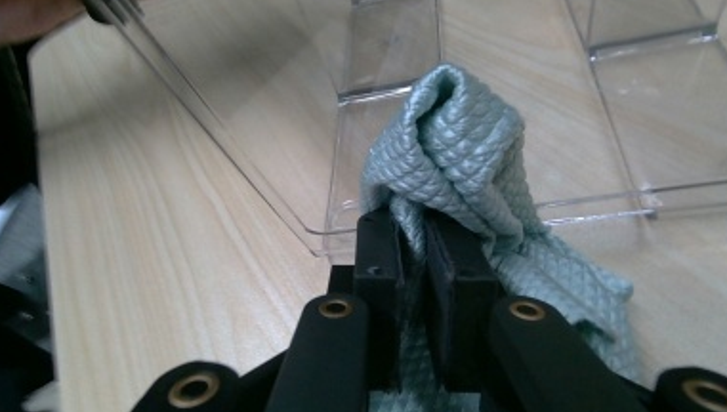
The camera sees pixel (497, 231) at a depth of 95 millimetres.
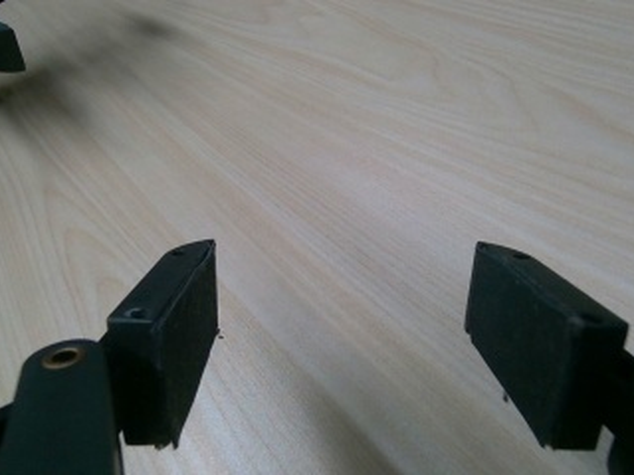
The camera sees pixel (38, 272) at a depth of 191 millimetres.
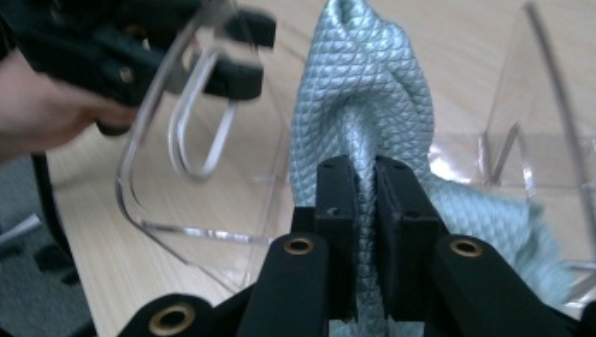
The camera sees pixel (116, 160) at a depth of 360 millimetres.
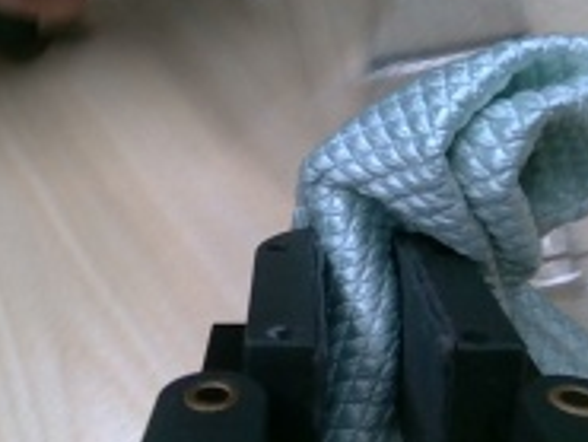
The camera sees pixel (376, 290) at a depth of 92 millimetres.
